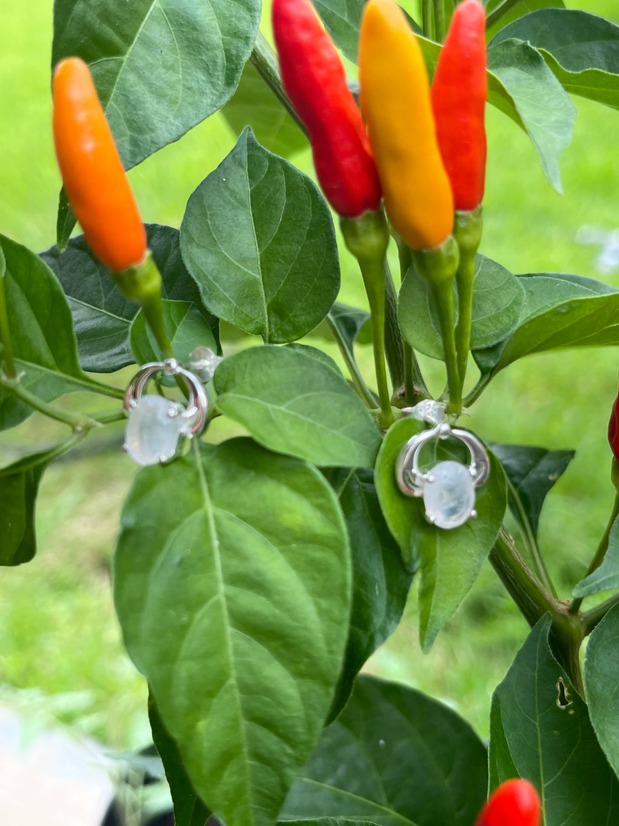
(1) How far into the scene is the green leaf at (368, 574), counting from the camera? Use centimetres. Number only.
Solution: 18.3
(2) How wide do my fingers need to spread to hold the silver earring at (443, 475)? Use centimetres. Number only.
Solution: 1.4
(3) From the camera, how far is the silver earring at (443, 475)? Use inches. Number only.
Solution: 6.8
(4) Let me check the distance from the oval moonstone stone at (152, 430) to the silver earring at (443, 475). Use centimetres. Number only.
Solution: 4.3
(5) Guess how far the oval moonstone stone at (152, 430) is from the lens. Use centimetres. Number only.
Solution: 17.1
